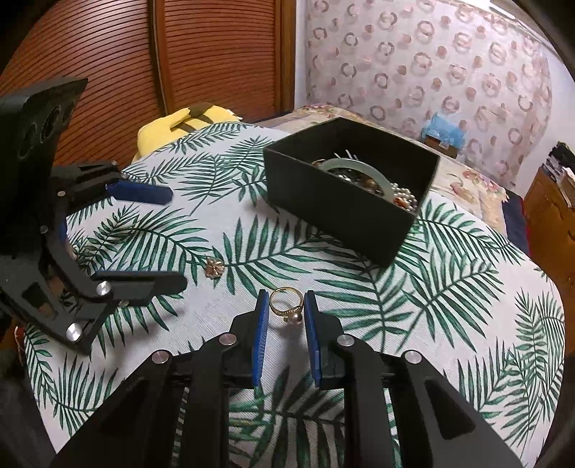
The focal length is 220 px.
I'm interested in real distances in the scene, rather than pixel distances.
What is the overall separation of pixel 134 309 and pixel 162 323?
31 mm

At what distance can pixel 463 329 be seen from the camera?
11.8 centimetres

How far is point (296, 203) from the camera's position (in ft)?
0.60

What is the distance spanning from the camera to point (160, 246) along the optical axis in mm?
175

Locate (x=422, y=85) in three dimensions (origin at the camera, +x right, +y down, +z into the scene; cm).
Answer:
(111.1, -128.6, 121.2)

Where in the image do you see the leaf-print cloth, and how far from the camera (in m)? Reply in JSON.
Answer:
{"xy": [449, 287], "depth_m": 0.143}

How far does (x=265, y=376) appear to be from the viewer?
0.11m

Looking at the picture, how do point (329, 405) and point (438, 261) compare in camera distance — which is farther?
point (438, 261)

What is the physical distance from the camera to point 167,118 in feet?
1.71

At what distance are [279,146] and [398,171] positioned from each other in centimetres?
13.3

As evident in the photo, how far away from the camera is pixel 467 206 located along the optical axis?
2.179 feet

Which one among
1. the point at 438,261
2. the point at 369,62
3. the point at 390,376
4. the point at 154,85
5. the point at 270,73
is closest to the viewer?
the point at 390,376

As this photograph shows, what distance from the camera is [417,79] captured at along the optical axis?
1200 millimetres

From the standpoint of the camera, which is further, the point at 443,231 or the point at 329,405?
the point at 443,231

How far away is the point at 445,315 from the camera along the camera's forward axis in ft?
0.42

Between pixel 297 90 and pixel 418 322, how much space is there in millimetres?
2379

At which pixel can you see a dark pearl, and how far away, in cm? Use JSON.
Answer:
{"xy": [286, 306], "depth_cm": 14.0}

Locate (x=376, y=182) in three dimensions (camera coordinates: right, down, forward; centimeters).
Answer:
(8.3, -5.6, 18.8)
